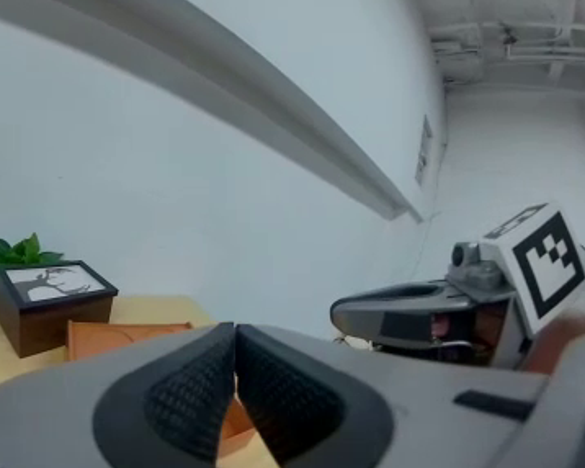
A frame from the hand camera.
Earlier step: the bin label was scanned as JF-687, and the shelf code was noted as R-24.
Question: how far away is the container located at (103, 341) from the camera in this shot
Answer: 332 mm.

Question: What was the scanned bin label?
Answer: The scanned bin label was JF-687.

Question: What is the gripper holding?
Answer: Nothing, as far as can be seen.

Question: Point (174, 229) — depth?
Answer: 675 mm.

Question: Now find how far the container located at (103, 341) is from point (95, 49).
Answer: 643 mm.

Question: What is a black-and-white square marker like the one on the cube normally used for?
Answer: It is normally used to help a camera track position and orientation.

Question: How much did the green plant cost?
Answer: Can't tell from the photo.

